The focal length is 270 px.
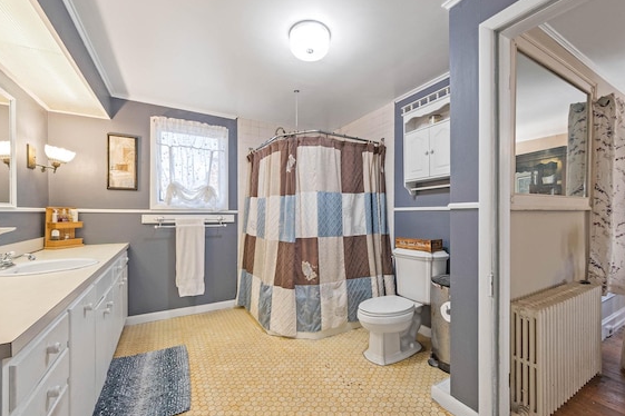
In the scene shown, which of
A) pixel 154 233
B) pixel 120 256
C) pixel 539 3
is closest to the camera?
pixel 539 3

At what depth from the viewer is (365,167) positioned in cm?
280

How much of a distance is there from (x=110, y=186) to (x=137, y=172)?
27 centimetres

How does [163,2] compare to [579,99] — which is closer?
[163,2]

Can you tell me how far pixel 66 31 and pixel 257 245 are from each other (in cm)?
209

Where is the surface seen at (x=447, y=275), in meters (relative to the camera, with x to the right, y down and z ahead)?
(1.08, 0.54, 2.14)

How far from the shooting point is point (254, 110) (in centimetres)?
313

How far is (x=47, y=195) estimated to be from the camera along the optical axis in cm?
242

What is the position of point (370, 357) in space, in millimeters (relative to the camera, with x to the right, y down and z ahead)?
(450, 1164, 2067)

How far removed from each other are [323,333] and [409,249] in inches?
42.7

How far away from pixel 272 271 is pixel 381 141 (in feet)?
5.86

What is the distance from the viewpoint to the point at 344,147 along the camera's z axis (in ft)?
8.82

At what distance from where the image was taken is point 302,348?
2.25 m

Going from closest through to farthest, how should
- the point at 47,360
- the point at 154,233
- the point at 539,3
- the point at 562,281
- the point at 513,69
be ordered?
the point at 47,360 < the point at 539,3 < the point at 513,69 < the point at 562,281 < the point at 154,233

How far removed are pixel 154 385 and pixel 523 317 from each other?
2269 mm

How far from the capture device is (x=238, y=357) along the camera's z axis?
211 cm

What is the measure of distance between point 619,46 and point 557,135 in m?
0.77

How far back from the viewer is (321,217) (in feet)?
8.27

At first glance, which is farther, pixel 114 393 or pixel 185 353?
pixel 185 353

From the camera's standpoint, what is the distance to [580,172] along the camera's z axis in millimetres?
2036

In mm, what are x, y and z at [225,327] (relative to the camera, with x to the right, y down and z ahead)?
(-867, 1201, 2690)

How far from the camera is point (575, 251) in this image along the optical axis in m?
1.97

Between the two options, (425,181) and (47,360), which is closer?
(47,360)
